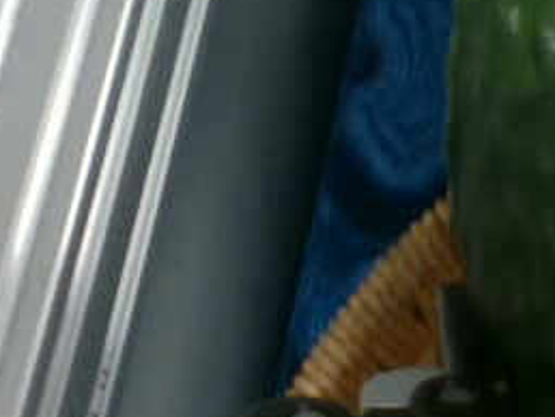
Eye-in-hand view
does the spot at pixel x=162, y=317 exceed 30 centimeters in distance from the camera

yep

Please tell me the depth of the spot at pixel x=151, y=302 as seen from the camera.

About 54.3 centimeters.

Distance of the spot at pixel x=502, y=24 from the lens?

The spot at pixel x=502, y=24 sits about 14.3 centimeters away.

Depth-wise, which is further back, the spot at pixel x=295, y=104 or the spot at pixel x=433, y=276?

the spot at pixel x=295, y=104

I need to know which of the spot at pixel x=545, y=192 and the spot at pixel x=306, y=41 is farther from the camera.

The spot at pixel x=306, y=41 sits farther back.

